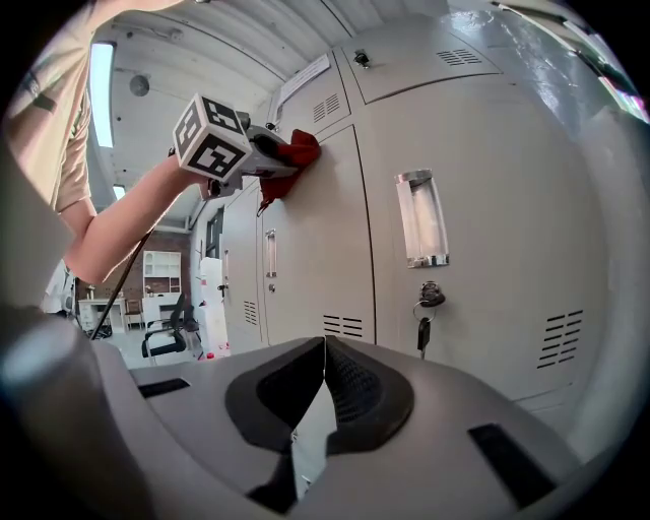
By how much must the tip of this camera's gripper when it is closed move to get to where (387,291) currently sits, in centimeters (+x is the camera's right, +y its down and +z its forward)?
(8.3, -1.4, 7.4)

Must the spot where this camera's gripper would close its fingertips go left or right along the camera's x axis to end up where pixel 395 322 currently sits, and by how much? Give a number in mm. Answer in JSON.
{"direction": "right", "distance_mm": 93}

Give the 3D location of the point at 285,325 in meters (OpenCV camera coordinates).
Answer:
(-0.082, 0.133, 0.294)

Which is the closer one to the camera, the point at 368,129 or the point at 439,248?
the point at 439,248

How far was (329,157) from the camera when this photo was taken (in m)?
0.24

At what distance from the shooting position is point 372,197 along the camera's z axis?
0.20 meters

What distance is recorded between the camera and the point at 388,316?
0.586ft

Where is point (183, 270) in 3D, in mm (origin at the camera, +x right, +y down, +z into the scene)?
(-3505, 256, 2964)

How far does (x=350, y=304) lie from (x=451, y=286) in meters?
0.13

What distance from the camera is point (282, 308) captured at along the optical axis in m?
0.30

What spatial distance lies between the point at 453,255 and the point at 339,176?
0.19 meters

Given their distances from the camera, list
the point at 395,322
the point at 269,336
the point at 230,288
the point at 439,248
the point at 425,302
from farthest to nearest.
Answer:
the point at 230,288, the point at 269,336, the point at 395,322, the point at 439,248, the point at 425,302

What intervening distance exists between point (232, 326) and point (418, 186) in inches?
24.83

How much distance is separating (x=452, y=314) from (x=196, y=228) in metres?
4.46

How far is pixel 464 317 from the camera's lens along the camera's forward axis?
116 mm

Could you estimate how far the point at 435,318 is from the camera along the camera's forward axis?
13.2 cm

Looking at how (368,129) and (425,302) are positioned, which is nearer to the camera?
(425,302)

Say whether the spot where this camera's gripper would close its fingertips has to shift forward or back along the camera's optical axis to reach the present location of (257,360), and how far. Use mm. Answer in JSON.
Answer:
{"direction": "back", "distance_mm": 40}

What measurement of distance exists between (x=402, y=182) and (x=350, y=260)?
0.390 ft

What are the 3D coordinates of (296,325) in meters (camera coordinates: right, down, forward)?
(-0.057, 0.124, 0.276)

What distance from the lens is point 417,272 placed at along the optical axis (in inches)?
5.68

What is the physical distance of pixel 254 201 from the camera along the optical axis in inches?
15.40

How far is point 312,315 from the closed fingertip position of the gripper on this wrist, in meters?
0.15

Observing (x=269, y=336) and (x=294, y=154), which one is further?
(x=269, y=336)

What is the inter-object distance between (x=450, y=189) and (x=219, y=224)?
3.56 metres

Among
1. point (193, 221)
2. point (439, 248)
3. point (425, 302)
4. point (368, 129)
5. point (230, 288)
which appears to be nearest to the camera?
point (425, 302)

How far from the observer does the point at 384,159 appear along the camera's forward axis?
0.17 meters
